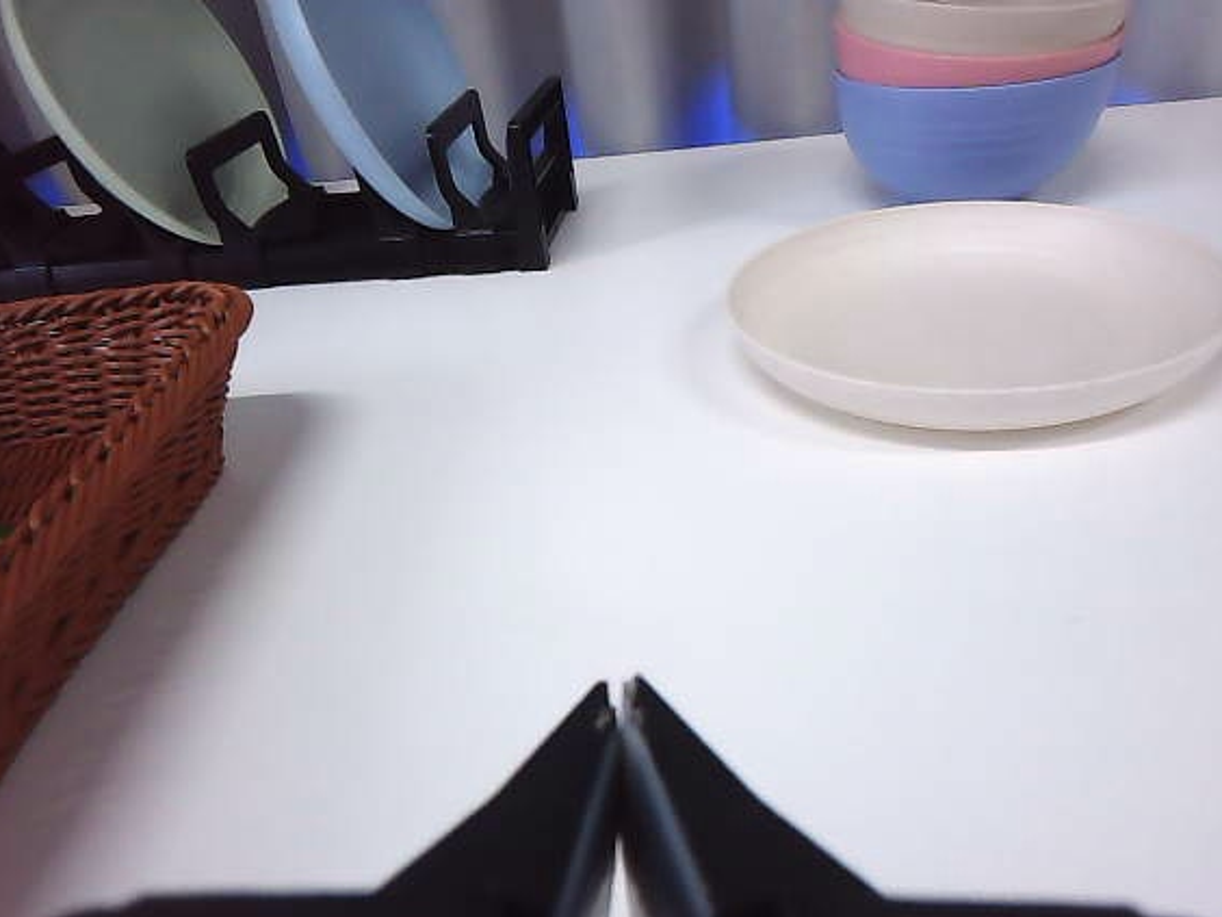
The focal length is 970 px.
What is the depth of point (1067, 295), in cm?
43.6
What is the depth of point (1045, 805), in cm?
22.8
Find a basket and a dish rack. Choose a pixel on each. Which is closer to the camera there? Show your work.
Basket: pixel (72, 410), depth ~ 41.2 cm
Dish rack: pixel (20, 248), depth ~ 61.9 cm
Compare the depths: 41.2 < 61.9
Closer to the camera: basket
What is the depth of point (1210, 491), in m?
0.318
